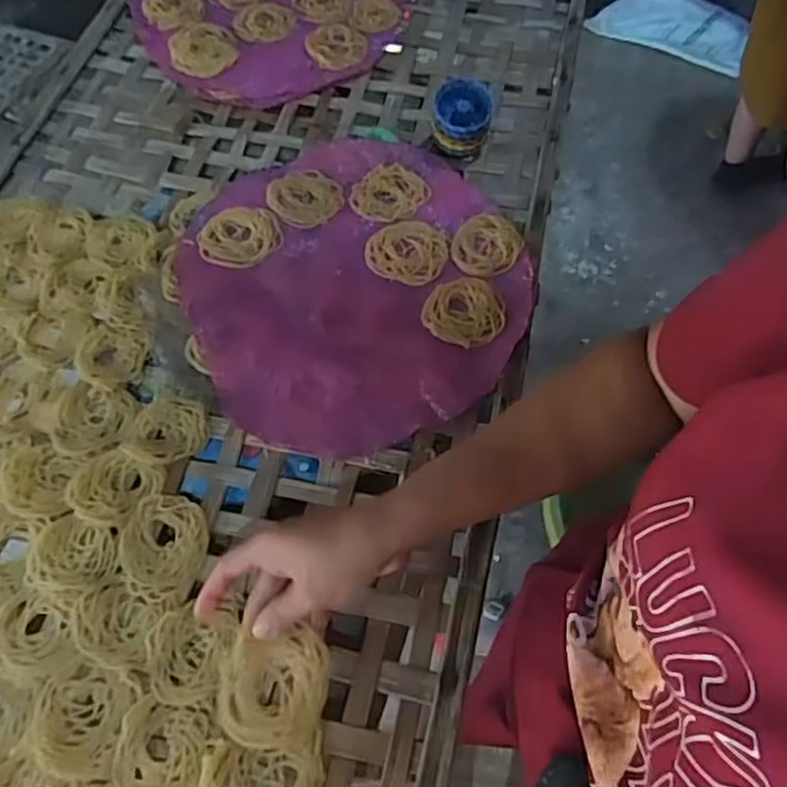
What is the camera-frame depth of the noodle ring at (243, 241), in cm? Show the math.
Edge pixels: (196, 237), (281, 237)
True size parallel to the image plane ~ 8.3 cm
Size in pixels = 281 - 196 = 85 px
Focal length ~ 680 px
Distance = focal length * true size / size in pixels = 680 * 8.3 / 85 = 66.4 cm
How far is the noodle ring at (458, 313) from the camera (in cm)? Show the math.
Edge pixels: (420, 314), (505, 314)
True size parallel to the image plane ~ 7.9 cm
Size in pixels = 505 - 420 = 85 px
Distance = focal length * true size / size in pixels = 680 * 7.9 / 85 = 63.2 cm
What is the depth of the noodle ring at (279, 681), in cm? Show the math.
Edge pixels: (244, 627), (244, 748)
True size parallel to the image plane ~ 8.2 cm
Size in pixels = 748 - 627 = 121 px
Distance = focal length * true size / size in pixels = 680 * 8.2 / 121 = 46.1 cm
